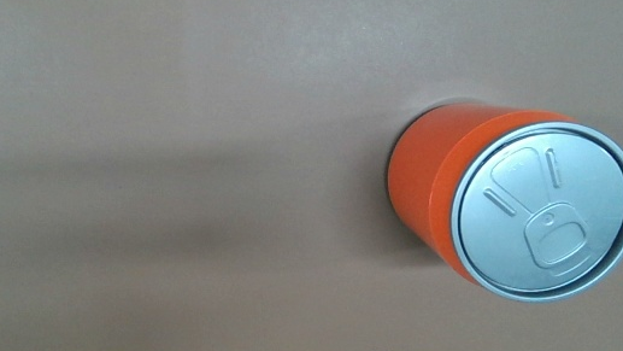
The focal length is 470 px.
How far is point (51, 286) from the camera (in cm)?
65.3
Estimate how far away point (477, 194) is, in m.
0.413
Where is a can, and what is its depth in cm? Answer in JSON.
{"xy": [523, 198], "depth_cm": 41.1}
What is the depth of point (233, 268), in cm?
63.9
